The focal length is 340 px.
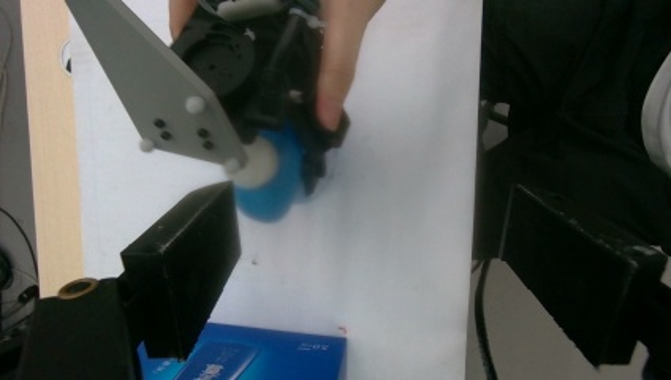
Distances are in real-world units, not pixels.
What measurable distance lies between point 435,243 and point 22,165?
59.56 inches

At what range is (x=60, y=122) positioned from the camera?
470 mm

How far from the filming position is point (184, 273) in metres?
0.071

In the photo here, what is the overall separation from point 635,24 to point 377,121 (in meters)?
0.338

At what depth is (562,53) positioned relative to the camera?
44.5 centimetres

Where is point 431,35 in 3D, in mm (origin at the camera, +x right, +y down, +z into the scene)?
(105, -170, 377)

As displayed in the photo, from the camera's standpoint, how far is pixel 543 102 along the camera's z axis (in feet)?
1.598

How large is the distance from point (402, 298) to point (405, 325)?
0.109 feet

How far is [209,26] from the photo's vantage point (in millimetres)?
153

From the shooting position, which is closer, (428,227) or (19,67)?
(428,227)

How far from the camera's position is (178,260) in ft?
0.227

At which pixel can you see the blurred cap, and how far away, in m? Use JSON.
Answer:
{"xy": [257, 165], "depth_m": 0.201}

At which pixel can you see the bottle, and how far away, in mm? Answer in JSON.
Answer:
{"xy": [272, 179], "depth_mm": 214}

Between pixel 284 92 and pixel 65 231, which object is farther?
pixel 65 231

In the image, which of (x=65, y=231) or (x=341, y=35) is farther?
(x=65, y=231)

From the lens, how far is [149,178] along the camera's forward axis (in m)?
0.439

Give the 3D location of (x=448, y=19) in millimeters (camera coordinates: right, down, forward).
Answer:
(123, -186, 373)

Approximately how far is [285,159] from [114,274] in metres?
0.383

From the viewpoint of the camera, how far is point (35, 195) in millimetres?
484
